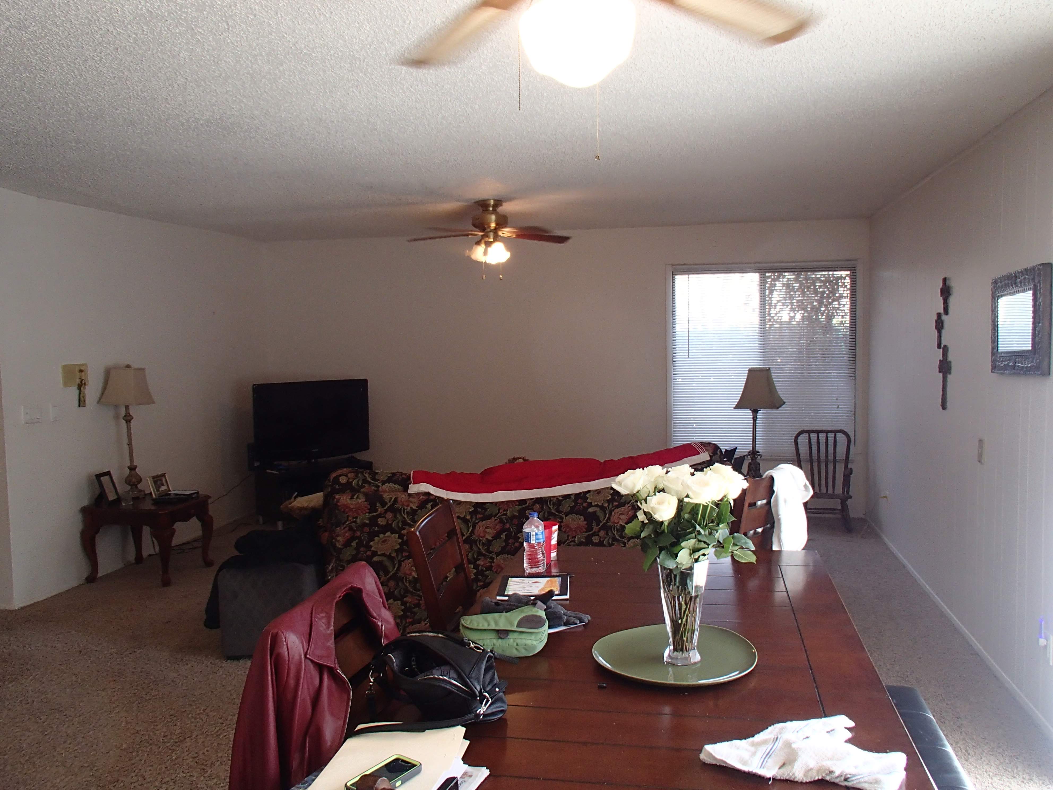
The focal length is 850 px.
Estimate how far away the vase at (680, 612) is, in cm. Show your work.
Opposite edges: (683, 569), (689, 665)
True span: about 22.3 cm
Span in the image = sqrt((689 - 683)^2 + (665 - 569)^2) = 96 px
Depth = focal length * true span / span in the image = 850 * 22.3 / 96 = 197.4 cm
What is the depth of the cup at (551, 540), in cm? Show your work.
Opposite edges: (546, 521), (549, 564)
True span: about 15.2 cm
Span in the image = sqrt((549 - 546)^2 + (564 - 521)^2) = 43 px
Depth = focal length * true span / span in the image = 850 * 15.2 / 43 = 300.5 cm
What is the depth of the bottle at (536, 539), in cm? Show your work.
Opposite edges: (534, 511), (535, 573)
True span: about 20.4 cm
Span in the image = sqrt((535 - 534)^2 + (573 - 511)^2) = 62 px
Depth = focal length * true span / span in the image = 850 * 20.4 / 62 = 279.7 cm
